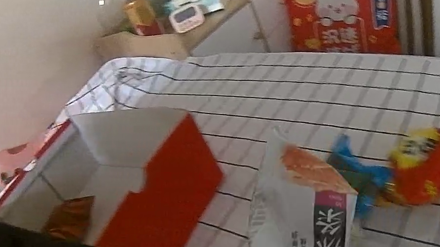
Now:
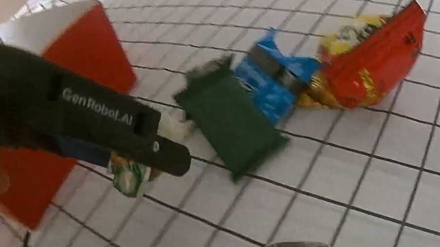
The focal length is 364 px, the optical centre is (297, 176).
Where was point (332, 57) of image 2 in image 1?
[404, 172]
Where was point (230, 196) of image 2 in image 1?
out of view
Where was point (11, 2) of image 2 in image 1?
[70, 79]
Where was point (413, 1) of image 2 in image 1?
out of view
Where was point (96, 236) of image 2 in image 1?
out of view
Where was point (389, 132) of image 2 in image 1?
out of view
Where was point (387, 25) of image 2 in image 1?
out of view
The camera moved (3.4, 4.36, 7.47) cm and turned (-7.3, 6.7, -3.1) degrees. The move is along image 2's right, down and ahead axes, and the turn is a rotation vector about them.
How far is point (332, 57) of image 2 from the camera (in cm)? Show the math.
In image 1: (404, 172)
Lens distortion: too large to triangulate
Estimated depth ≈ 24.5 cm
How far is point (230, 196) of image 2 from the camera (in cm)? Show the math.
In image 1: out of view, so can't triangulate
Estimated depth ≈ 26.1 cm
